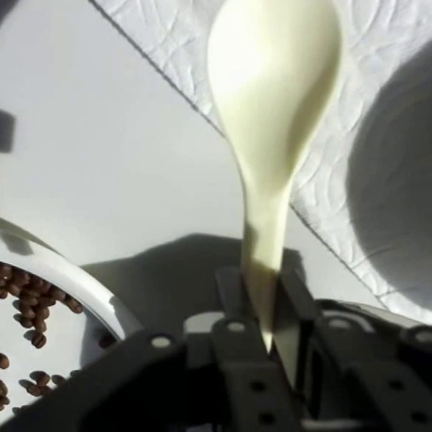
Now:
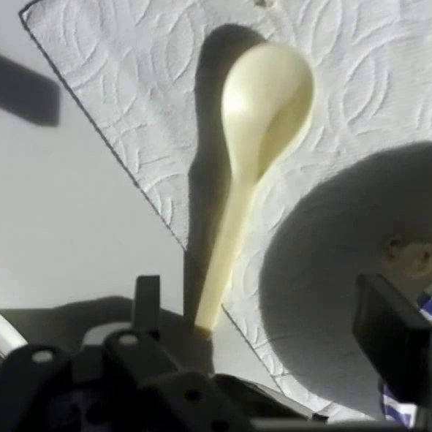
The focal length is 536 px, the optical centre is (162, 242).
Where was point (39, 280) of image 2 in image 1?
[114, 229]
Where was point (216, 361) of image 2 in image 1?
[312, 287]
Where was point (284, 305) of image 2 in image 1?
[379, 214]
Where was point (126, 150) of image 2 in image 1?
[178, 72]
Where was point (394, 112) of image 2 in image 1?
out of view
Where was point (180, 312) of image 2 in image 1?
hidden
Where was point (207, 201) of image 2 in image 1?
hidden
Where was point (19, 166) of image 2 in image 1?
[73, 112]
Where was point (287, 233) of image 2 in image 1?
[371, 131]
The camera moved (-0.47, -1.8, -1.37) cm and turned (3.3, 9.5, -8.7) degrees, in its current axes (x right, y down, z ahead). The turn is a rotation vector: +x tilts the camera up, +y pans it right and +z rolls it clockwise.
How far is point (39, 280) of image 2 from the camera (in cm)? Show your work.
In image 1: (114, 229)
Lens distortion: small
Corrected for the turn = (114, 229) rotated by (-3.3, -9.5, 8.7) degrees = (23, 246)
Disparity in y = 246 - 280 = -34 px
Pixels from centre = 246 - 242 = 4 px
Depth = (focal length × move down - pixels from centre × move ahead) / disparity = (536 × (-1.8) - 4 × (-1.37)) / (-34) = (-964.8 - (-5.48)) / (-34) = -959.32 / (-34) = 28.2 cm
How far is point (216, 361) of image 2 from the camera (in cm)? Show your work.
In image 1: (312, 287)
Lens distortion: small
Corrected for the turn = (312, 287) rotated by (-3.3, -9.5, 8.7) degrees = (210, 331)
Disparity in y = 331 - 361 = -30 px
Pixels from centre = 331 - 242 = 89 px
Depth = (focal length × move down - pixels from centre × move ahead) / disparity = (536 × (-1.8) - 89 × (-1.37)) / (-30) = (-964.8 - (-121.93)) / (-30) = -842.87 / (-30) = 28.1 cm
